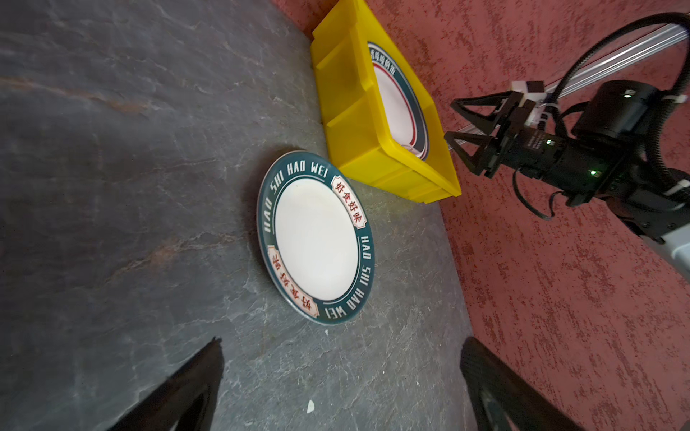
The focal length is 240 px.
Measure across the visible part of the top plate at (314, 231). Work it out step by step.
Physical span ≈ 17.5 cm
Edge pixels: (287, 153), (342, 321)
Span in pixels = √((342 − 287)² + (321 − 153)²) = 177 px
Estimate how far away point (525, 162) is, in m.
0.33
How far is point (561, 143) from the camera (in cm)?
31.2
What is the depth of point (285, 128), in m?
0.30
